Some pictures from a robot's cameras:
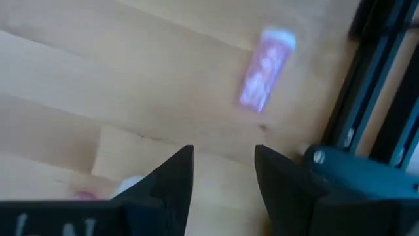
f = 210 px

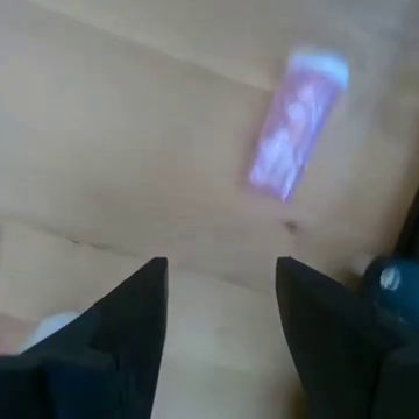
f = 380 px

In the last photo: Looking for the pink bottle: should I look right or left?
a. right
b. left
a
